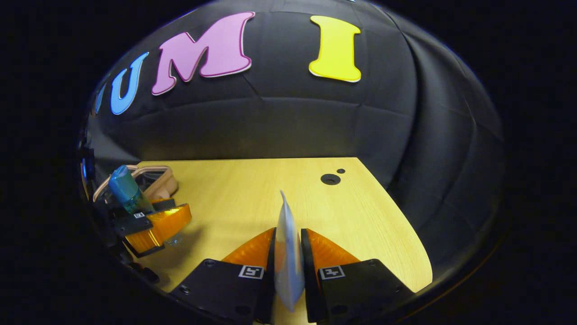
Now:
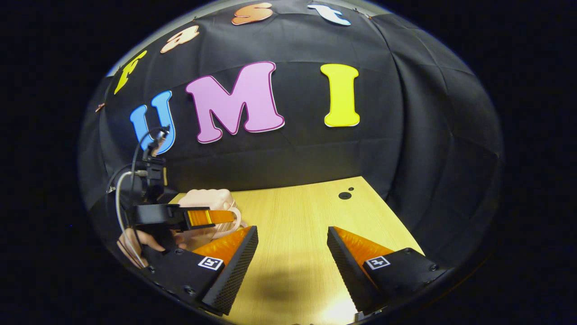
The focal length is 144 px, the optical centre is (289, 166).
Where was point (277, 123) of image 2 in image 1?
[241, 66]
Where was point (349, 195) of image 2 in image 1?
[336, 179]
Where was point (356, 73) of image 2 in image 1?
[357, 30]
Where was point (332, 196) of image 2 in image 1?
[311, 177]
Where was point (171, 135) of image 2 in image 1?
[133, 91]
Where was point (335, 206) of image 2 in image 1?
[313, 191]
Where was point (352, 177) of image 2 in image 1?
[345, 157]
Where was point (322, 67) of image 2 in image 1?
[314, 17]
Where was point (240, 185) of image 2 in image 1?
[197, 152]
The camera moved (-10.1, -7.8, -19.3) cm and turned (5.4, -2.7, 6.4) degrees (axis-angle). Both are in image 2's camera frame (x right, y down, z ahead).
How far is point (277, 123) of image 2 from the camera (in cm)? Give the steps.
Match in image 1: (241, 66)
Lens distortion: too large to triangulate
Depth ~ 51.6 cm
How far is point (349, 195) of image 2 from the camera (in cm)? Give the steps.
Match in image 1: (336, 179)
Lens distortion: too large to triangulate
Depth ~ 57.2 cm
